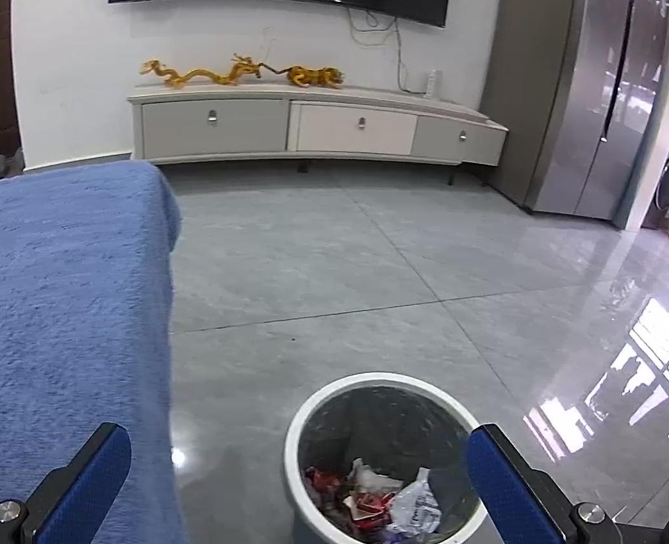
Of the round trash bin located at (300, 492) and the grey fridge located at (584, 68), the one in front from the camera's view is the round trash bin.
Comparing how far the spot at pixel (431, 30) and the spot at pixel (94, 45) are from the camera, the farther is the spot at pixel (431, 30).
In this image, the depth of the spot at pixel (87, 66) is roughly one hundred thirty-two centimetres.
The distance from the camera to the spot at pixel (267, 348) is eighty-six centimetres.
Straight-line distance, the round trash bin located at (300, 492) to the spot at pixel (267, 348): fifty-three centimetres.
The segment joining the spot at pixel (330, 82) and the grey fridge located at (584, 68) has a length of one hundred twenty-five centimetres.
